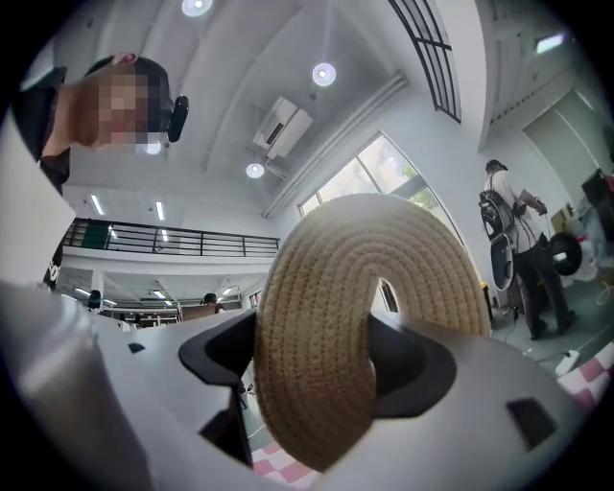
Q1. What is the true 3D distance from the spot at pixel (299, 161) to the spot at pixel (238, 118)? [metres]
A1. approx. 2.37 m

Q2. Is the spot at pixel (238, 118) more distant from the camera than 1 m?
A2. yep

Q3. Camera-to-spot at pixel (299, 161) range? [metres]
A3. approx. 4.56 m

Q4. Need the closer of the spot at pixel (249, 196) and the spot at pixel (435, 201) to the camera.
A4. the spot at pixel (435, 201)

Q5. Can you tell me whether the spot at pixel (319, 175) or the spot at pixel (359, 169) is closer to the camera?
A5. the spot at pixel (359, 169)

